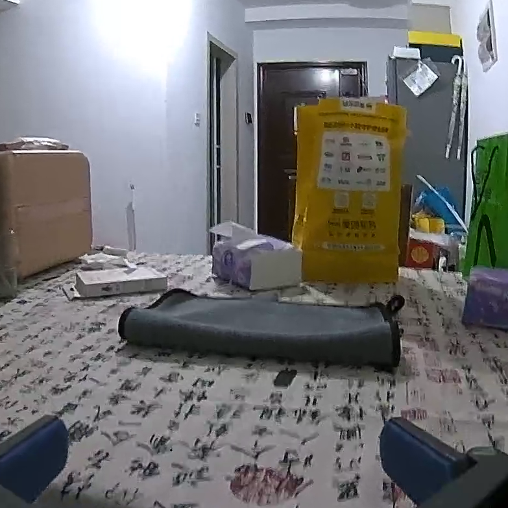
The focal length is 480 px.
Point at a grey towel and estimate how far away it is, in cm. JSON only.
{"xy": [183, 320], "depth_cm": 50.6}
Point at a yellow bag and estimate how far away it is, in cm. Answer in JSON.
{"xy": [348, 139], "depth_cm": 72.1}
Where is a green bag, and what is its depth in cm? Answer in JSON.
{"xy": [507, 235], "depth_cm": 67.4}
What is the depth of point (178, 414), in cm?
37.4
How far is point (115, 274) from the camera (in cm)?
78.0
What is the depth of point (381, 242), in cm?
78.5
